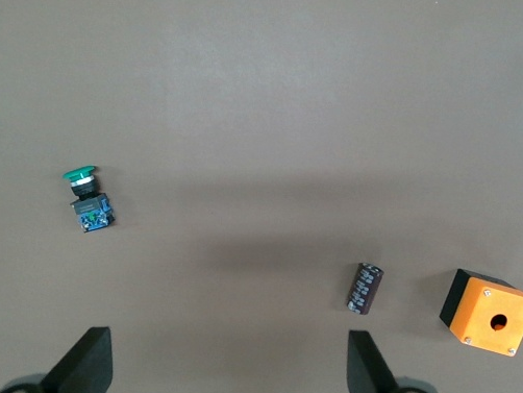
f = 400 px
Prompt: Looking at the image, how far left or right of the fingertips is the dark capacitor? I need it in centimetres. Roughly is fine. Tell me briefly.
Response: Maybe 15 cm to the right.

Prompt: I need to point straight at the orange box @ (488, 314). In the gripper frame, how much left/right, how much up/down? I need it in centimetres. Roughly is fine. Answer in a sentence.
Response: Go 29 cm to the right and 13 cm down.

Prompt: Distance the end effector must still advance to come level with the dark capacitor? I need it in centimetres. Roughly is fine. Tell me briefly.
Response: About 34 cm, forward only.

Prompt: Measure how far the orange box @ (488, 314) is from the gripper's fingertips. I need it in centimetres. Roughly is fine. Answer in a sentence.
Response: That's about 45 cm.

